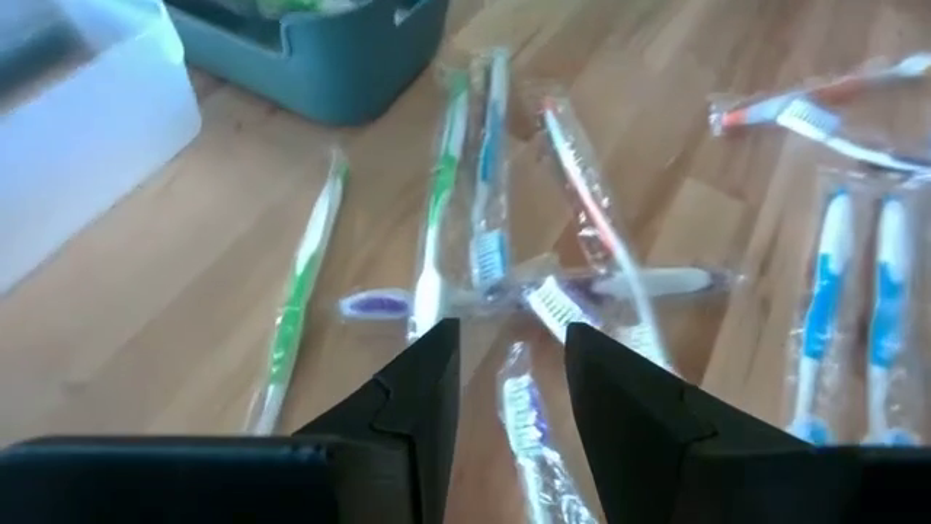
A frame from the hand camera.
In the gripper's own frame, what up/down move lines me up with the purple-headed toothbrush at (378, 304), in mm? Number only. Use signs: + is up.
-31

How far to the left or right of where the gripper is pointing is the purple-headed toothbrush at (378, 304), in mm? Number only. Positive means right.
-50

